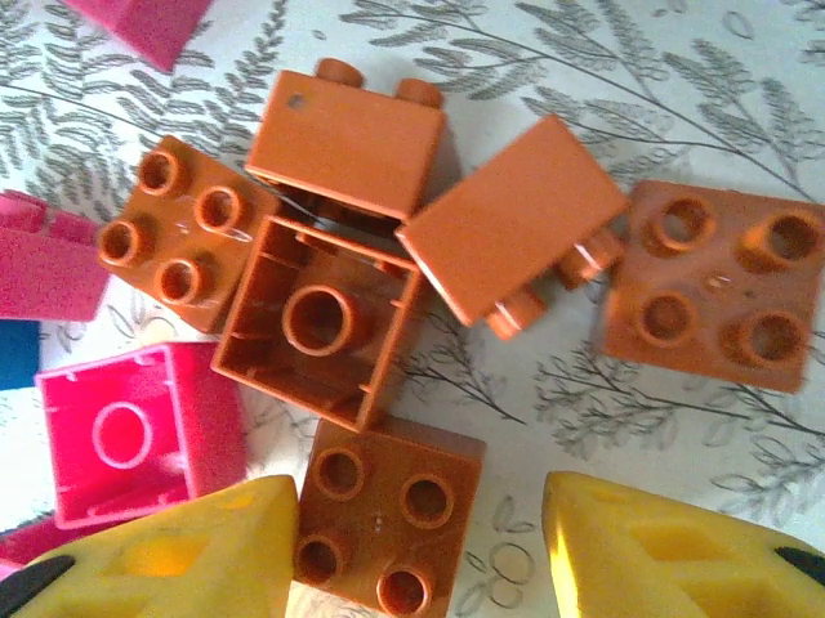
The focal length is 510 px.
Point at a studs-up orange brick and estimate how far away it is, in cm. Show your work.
Location: (714, 290)
Endpoints: (699, 372), (734, 192)
Size in the image = sqrt((734 - 699)^2 + (372 - 192)^2) = 183 px
Real size ≈ 3.0 cm
Depth = focal length * real size / size in the image = 510 * 3.0 / 183 = 8.4 cm
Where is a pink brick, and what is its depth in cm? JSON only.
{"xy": [145, 421], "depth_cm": 9.8}
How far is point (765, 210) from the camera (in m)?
0.081
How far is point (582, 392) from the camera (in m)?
0.104
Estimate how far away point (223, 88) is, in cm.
12.5
